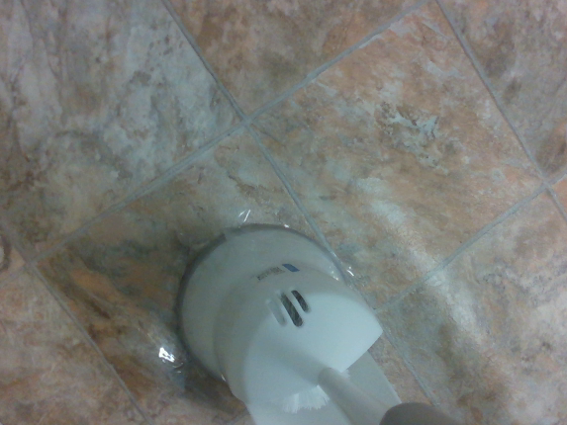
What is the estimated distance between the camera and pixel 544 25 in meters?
0.53

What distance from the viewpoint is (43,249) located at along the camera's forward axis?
0.46 metres

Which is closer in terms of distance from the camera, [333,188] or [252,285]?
[252,285]

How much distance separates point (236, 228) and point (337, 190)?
0.298 ft

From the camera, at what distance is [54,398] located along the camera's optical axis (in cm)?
47.1

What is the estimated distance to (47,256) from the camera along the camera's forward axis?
46.3cm

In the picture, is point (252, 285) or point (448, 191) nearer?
point (252, 285)

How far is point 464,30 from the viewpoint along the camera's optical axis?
51.6 cm

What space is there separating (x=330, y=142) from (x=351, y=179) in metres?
0.04

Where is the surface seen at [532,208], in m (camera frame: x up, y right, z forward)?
(0.004, 0.223, 0.538)

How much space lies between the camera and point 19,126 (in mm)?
452

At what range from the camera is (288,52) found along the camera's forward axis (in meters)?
0.49

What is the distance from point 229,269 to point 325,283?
10.3 centimetres

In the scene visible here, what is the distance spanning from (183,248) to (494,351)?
0.29 meters

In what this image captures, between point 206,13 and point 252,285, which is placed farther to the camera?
point 206,13

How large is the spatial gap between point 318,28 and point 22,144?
0.812 feet

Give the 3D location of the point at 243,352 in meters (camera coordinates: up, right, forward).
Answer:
(-0.076, -0.022, 0.329)

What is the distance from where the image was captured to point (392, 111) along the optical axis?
1.666 feet

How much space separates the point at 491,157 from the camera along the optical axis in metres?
0.53

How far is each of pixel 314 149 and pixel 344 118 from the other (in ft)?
0.12

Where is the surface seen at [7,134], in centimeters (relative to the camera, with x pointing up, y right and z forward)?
(5.8, -20.5, 45.1)
